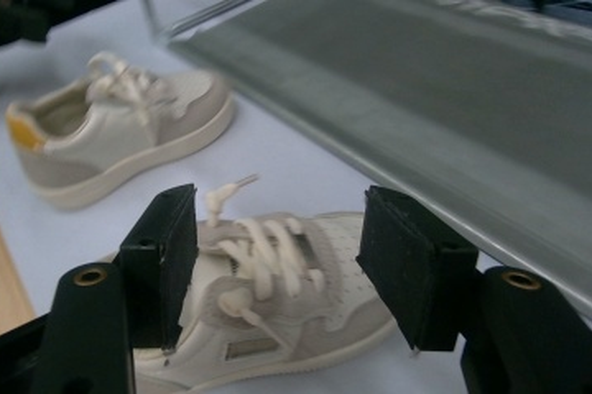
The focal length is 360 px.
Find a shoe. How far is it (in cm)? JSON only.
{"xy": [130, 119], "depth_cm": 22.8}
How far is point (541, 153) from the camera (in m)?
0.240
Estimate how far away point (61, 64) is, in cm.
38.2
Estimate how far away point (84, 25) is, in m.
0.438
